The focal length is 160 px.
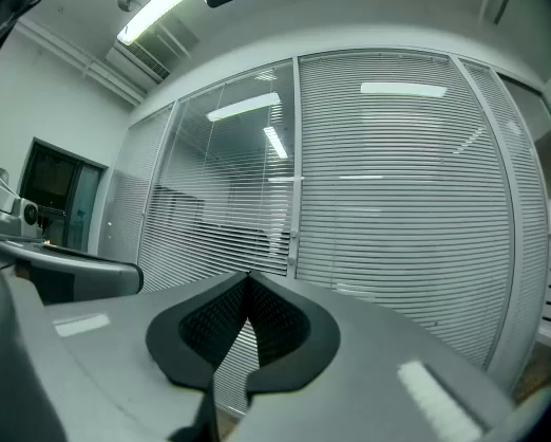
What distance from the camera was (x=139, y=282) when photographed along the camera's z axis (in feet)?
0.31

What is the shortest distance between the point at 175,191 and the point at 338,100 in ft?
3.67

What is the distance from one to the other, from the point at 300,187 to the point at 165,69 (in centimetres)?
263.9

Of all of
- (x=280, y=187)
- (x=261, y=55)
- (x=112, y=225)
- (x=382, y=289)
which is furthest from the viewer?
(x=112, y=225)

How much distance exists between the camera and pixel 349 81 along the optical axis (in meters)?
0.67

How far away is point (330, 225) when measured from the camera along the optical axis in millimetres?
637

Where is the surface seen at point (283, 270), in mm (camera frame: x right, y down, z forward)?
(35, 206, 668)

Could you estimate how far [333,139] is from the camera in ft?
2.21

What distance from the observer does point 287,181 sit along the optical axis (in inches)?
28.24

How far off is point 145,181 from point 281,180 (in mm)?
1123

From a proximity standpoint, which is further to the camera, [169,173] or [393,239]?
[169,173]

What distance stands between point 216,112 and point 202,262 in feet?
3.29

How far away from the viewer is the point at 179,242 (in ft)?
2.75

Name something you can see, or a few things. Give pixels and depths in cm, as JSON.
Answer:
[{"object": "small knob", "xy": [293, 234], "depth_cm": 64.2}]

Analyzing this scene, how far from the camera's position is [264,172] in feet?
2.48

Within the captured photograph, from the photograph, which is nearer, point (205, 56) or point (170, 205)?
point (170, 205)

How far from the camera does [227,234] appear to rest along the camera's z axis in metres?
0.77

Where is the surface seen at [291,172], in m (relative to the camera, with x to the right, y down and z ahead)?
(0.079, -0.221, 0.717)
